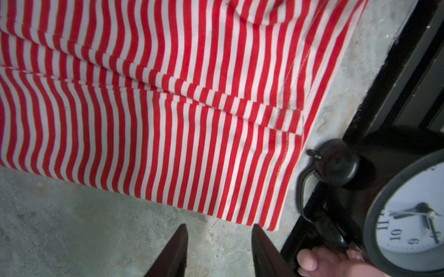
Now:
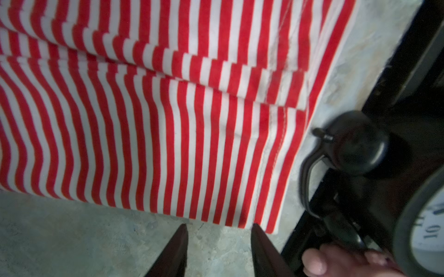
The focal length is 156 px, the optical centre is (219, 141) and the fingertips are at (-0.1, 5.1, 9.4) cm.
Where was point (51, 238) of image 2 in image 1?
[85, 226]
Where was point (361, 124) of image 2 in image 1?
[342, 149]
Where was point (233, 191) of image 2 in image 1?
[244, 194]
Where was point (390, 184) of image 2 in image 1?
[364, 196]
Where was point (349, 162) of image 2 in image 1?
[333, 176]
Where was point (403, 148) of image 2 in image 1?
[370, 168]
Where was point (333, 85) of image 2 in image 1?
[321, 119]
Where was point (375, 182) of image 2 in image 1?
[353, 194]
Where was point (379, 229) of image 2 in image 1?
[358, 231]
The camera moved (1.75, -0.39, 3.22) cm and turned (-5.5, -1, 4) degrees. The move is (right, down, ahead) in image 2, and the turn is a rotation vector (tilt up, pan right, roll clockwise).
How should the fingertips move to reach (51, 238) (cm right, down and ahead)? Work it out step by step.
Same point in image 1: (85, 226)
Lens distortion: small
Without the rotation = (85, 226) rotated by (5.5, 1, -4) degrees = (101, 215)
Disparity in x = 101 - 51 = 50 px
Pixels from centre = 101 - 219 = -118 px
Depth = (focal length * move right - pixels from centre * move ahead) / disparity = (156 * 1.75 - (-118) * 3.22) / 50 = (273 - (-379.96)) / 50 = 652.96 / 50 = 13.1 cm
Right of the camera ≈ -14.2 cm
Down from the camera ≈ 7.6 cm
Offset = (right, down, depth) - fingertips = (-14.2, 7.6, 13.1) - (-0.1, 5.1, 9.4) = (-14.1, 2.5, 3.7) cm
Would closing now pinch that exact spot? no
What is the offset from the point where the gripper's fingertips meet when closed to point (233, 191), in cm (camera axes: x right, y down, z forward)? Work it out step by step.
Same point in image 1: (244, 194)
Lens distortion: small
Without the rotation = (244, 194) rotated by (5.5, 1, -4) degrees = (249, 176)
Disparity in x = 249 - 233 = 16 px
Pixels from centre = 249 - 219 = 30 px
Depth = (focal length * move right - pixels from centre * move ahead) / disparity = (156 * 1.75 - 30 * 3.22) / 16 = (273 - 96.6) / 16 = 176.4 / 16 = 11.0 cm
Right of the camera ≈ 1.0 cm
Down from the camera ≈ 3.3 cm
Offset = (right, down, depth) - fingertips = (1.0, 3.3, 11.0) - (-0.1, 5.1, 9.4) = (1.1, -1.8, 1.6) cm
Would closing now pinch that exact spot? no
